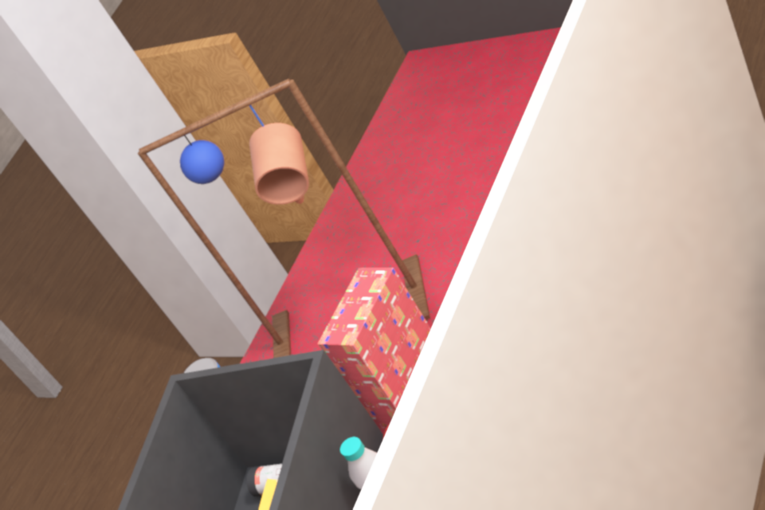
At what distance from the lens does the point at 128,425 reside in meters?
3.29

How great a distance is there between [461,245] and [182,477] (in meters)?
0.63

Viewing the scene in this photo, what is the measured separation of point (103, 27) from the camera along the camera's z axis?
2829mm

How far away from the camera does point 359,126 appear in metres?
3.85

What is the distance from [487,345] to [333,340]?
34.2 cm

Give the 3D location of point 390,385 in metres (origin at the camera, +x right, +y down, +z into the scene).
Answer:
(0.012, 0.190, 1.790)

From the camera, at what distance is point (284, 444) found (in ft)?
6.12

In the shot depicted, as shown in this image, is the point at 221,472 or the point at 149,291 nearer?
the point at 221,472

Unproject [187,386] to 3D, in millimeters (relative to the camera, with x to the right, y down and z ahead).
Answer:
(-286, 192, 1804)

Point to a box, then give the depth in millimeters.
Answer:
(376, 340), 1761 millimeters

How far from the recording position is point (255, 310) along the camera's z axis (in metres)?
2.04

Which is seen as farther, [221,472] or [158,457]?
[221,472]

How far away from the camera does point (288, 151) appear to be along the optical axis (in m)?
1.80

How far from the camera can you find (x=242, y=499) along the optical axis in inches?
74.16

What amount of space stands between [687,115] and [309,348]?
750 mm

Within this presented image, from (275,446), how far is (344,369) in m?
0.19

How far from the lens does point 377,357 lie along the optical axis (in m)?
1.76
